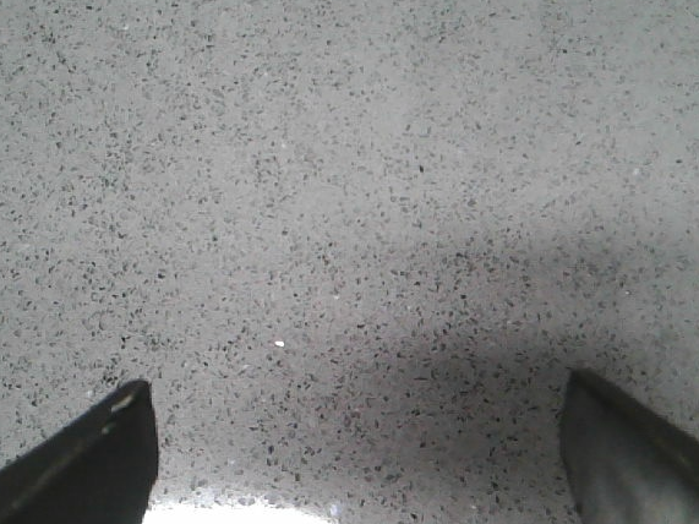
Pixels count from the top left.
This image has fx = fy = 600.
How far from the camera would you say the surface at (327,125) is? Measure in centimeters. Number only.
27.6
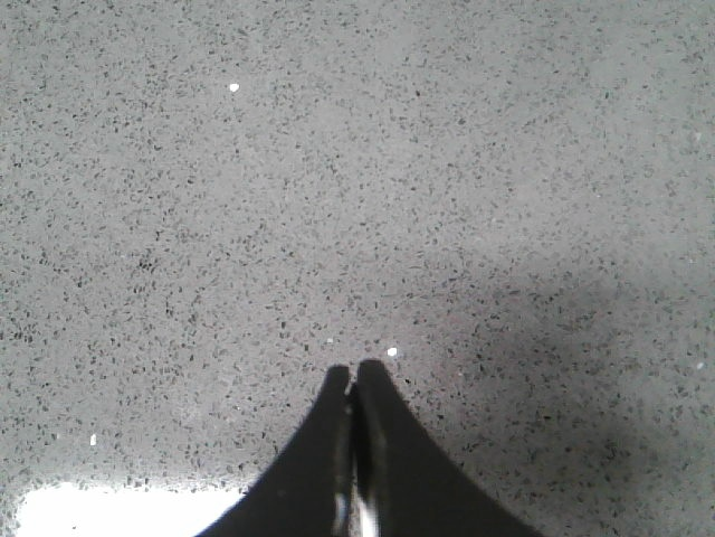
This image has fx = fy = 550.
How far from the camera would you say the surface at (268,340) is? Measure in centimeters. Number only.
24.9
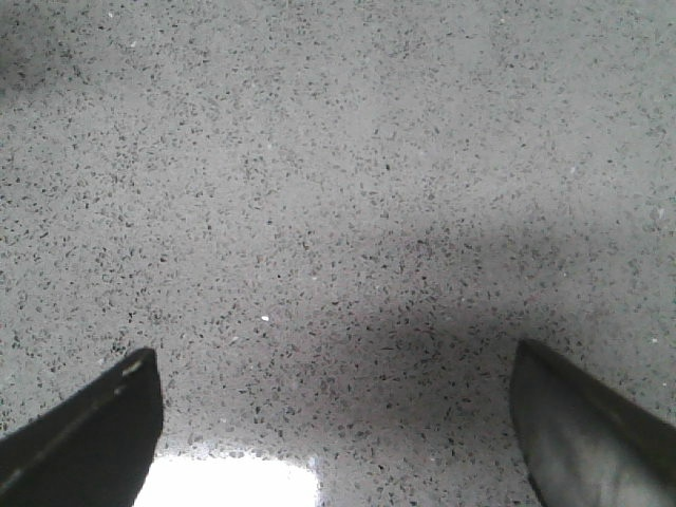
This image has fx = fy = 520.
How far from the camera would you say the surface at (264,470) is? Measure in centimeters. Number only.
23.4
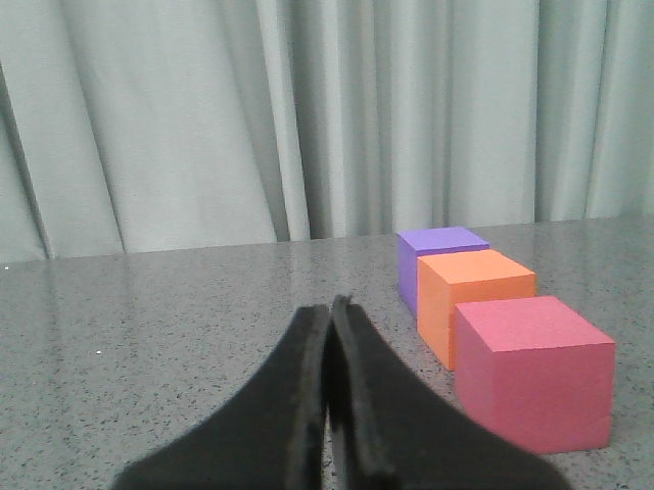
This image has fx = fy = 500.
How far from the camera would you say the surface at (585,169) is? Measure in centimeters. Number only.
66.7
